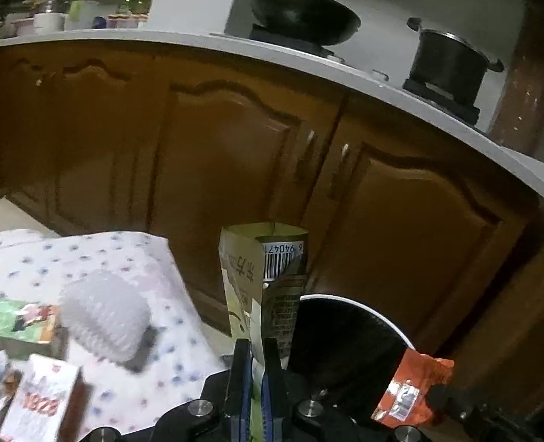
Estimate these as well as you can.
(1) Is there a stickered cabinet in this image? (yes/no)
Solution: No.
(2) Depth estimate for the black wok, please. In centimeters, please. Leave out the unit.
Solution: 68.2
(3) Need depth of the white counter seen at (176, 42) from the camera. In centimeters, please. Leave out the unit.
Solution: 60.3
